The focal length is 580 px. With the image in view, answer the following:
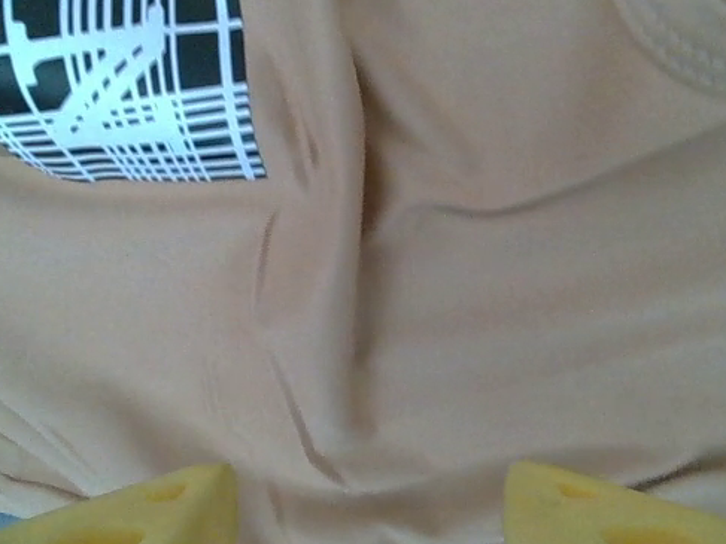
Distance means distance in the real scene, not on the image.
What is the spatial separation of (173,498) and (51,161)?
0.123m

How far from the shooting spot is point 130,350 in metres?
0.183

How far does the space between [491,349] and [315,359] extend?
0.158 feet

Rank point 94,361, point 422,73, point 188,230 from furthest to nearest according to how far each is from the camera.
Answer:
1. point 94,361
2. point 188,230
3. point 422,73

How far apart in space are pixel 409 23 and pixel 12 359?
0.172m

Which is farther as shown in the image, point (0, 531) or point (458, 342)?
point (458, 342)

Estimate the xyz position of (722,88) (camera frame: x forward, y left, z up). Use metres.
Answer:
(0.115, -0.072, 0.037)

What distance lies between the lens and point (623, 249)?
0.423ft

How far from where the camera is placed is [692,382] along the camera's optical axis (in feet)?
0.435

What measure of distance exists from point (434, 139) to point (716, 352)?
80 millimetres

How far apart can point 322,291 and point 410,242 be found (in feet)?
0.092

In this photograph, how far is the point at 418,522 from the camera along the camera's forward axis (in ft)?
0.548

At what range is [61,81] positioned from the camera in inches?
5.68

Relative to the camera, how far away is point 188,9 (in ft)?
0.462

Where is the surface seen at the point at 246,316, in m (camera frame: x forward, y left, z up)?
(0.166, 0.033, -0.013)

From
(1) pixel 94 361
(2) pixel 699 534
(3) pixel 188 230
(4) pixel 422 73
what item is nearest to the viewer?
(2) pixel 699 534

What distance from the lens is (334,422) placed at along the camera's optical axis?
0.545 ft

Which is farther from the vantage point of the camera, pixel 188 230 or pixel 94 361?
pixel 94 361

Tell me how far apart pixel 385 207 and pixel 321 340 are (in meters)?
0.041

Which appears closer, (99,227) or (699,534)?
(699,534)

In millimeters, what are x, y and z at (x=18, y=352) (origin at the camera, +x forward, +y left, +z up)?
(199, 118, -28)

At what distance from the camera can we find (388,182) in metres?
0.142

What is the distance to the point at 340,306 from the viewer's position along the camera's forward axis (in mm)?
155
